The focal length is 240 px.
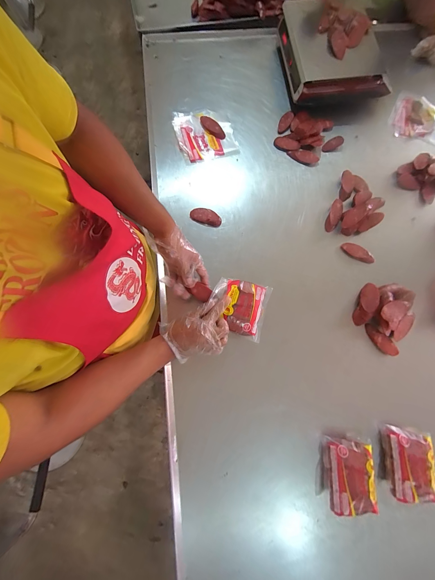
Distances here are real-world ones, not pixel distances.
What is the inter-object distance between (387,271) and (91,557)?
1768 mm

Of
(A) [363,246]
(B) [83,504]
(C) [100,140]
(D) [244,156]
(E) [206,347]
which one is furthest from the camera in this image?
(B) [83,504]

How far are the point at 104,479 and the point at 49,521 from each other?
291mm

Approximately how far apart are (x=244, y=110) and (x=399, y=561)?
4.051 ft

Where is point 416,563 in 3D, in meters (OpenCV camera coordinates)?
(0.422, 0.568, 0.548)

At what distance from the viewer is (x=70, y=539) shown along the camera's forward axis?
1.265 metres

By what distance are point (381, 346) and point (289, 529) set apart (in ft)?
1.540

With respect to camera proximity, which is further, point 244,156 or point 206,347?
point 244,156

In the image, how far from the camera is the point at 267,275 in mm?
688

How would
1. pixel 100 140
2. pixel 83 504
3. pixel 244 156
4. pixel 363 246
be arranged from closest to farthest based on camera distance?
pixel 100 140 → pixel 363 246 → pixel 244 156 → pixel 83 504

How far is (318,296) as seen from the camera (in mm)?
701

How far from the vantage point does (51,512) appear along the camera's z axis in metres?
1.288

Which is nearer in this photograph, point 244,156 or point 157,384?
point 244,156

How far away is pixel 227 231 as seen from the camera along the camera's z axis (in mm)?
703

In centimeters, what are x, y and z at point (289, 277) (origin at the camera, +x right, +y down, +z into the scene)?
(22.1, -4.4, 72.7)

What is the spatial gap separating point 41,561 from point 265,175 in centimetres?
195.5

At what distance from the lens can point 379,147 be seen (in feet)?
2.456

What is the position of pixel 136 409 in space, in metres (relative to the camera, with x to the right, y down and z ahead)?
(-0.427, 0.622, 1.372)

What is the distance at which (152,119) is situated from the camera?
0.744 m

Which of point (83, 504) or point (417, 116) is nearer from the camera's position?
point (417, 116)

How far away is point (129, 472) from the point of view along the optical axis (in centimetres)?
132.7

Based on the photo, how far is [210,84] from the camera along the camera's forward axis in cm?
79.8

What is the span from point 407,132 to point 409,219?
12.62 inches
